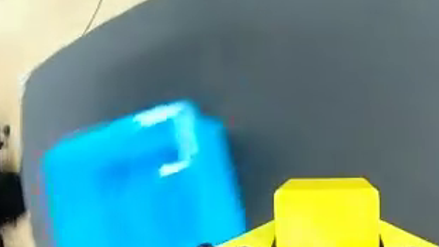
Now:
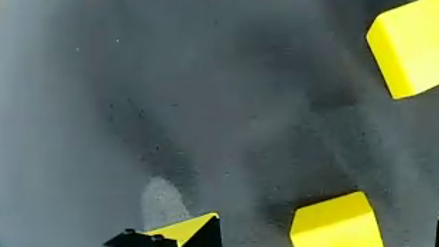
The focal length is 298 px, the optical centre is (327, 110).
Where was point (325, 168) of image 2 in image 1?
out of view
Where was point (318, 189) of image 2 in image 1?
out of view
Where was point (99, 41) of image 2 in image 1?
out of view
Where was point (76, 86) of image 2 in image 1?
out of view
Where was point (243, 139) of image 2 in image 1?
out of view
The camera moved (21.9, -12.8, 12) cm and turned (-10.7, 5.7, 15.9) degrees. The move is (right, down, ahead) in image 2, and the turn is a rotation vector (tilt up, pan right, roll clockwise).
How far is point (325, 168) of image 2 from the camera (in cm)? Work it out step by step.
Same point in image 1: out of view, so can't triangulate
Depth: about 12.6 cm
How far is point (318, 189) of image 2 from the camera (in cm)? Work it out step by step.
Same point in image 1: out of view, so can't triangulate
Depth: about 12.5 cm
